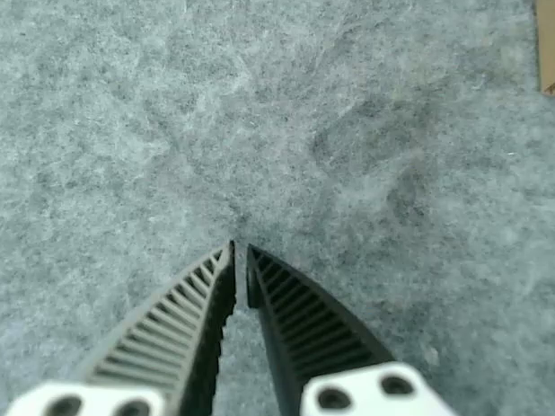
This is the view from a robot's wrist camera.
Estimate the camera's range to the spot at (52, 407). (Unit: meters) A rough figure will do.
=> The spot at (52, 407) sits about 0.07m away.
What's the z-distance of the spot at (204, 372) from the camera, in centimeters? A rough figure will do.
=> It's about 9cm away.
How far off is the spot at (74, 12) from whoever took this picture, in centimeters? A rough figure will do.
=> Roughly 16cm from the viewpoint.
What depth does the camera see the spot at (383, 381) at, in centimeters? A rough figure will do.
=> About 7cm.
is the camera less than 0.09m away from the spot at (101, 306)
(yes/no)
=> No
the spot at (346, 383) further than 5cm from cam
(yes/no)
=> Yes
